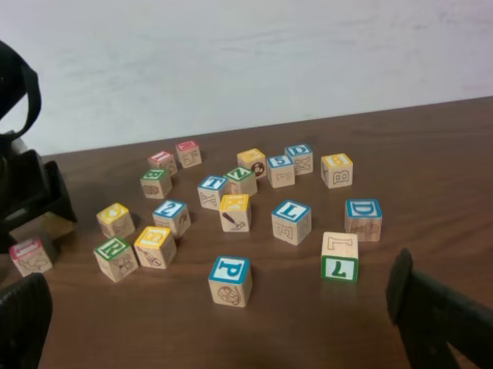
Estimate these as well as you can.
Which side of the green block near <338, 266> do I nudge, right or left, so it ends up farther from the middle of the image? -> left
For a person standing where the camera is and facing the same way, which hand, left or right, is nearer to the green block near <338, 266>? -> right
A curtain drawn sideways across the camera's view hides the green-faced cube near <114, 254> sooner than the yellow-topped cube near <235, 204>. Was it drawn from the left or right? -> left
Is the green-faced cube near <114, 254>'s center x pixel coordinate less than the yellow-topped cube near <235, 204>'s? -> yes
